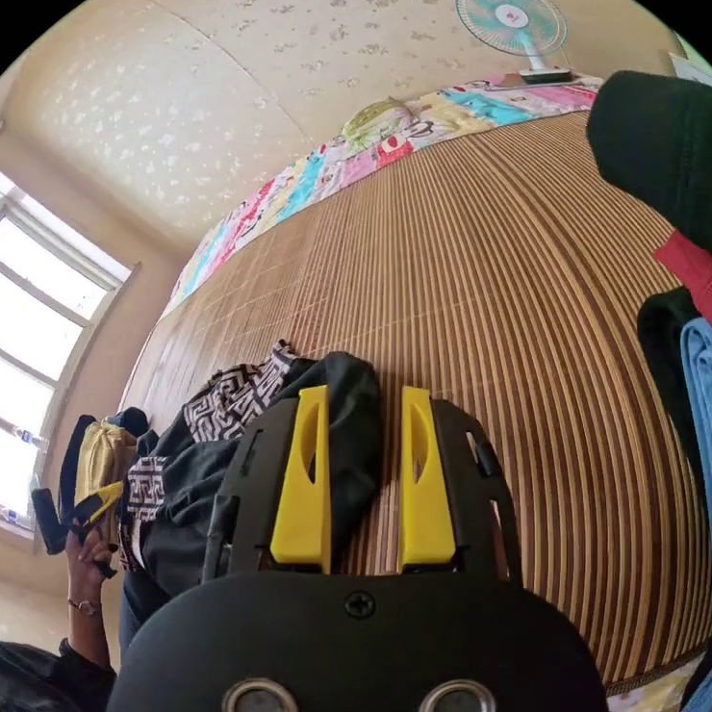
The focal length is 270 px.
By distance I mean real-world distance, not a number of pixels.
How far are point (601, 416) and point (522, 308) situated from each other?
0.393ft

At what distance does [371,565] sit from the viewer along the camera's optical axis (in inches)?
6.58

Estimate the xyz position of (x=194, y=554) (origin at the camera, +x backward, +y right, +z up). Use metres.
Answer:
(-0.250, -0.213, -0.247)

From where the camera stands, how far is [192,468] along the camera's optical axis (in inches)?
13.23

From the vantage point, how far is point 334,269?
0.439 meters

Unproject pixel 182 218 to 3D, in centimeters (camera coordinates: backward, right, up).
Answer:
(-157.1, -120.5, 100.3)

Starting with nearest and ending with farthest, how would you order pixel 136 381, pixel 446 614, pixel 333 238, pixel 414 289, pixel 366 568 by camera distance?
pixel 446 614 < pixel 366 568 < pixel 414 289 < pixel 333 238 < pixel 136 381

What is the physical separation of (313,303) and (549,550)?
41.2cm

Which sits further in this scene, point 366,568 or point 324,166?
point 324,166

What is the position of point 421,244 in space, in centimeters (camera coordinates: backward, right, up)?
(-35.0, 8.8, 15.3)

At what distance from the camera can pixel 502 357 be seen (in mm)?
209

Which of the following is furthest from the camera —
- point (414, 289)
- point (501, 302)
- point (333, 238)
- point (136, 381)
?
point (136, 381)

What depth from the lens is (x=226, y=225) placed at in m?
1.365

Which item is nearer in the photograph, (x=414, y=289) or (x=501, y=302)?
(x=501, y=302)

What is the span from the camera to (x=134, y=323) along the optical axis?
1499mm

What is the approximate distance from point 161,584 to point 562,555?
0.580 metres

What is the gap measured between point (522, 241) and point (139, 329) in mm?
2091

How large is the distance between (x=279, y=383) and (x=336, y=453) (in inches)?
5.91

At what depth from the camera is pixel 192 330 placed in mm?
719

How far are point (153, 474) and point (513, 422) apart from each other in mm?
537

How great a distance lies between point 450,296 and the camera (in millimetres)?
275

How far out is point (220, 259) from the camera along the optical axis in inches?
38.88

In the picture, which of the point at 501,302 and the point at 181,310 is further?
the point at 181,310
